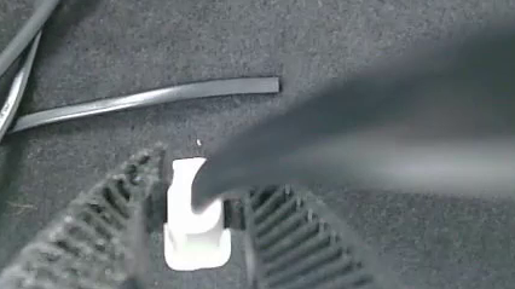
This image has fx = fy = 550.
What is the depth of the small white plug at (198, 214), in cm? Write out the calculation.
Real span ≈ 1.2 cm
Endpoints: (167, 214), (223, 214)
Span in pixels = 223 - 167 = 56 px
Distance = focal length × real span / span in pixels = 550 × 1.2 / 56 = 11.8 cm
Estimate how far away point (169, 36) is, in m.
0.169
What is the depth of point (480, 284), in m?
0.157
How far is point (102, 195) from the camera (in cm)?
11.6
